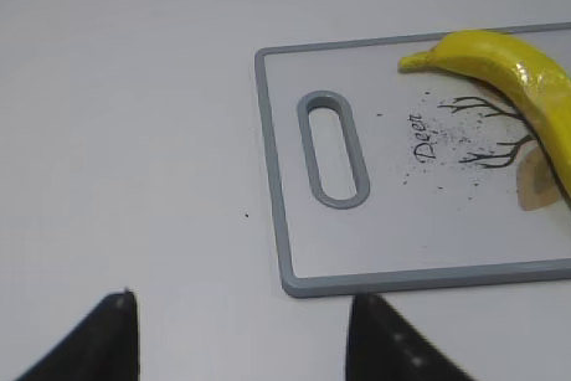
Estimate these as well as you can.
Counting only the direction the gripper points, the cutting board seen at (447, 199) is ahead of the jaw tips by twenty-eight centimetres.
For alignment with the cutting board seen at (447, 199), the direction of travel is right.
